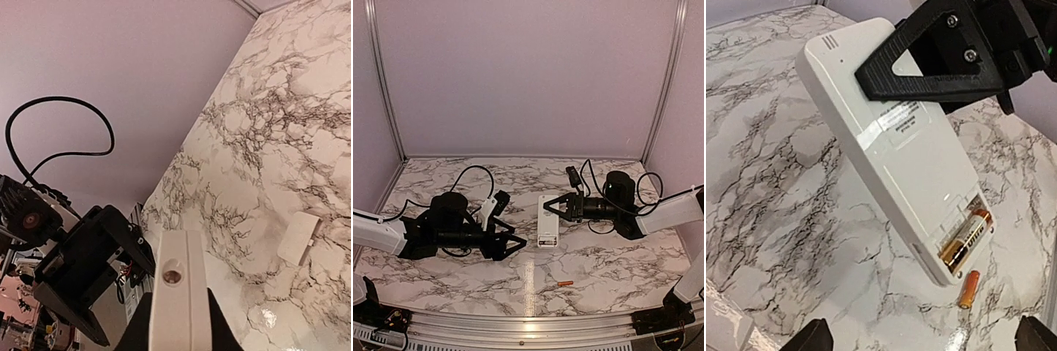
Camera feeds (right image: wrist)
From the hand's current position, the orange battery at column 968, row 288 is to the right.
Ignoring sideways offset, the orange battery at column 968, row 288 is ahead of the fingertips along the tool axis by 0.15 meters.
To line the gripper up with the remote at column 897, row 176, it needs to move 0.01 meters to the left.
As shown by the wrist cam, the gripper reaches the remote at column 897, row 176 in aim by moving up.
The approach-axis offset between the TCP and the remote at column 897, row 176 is 0.05 meters.
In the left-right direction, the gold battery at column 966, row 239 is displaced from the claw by 0.02 meters to the right.
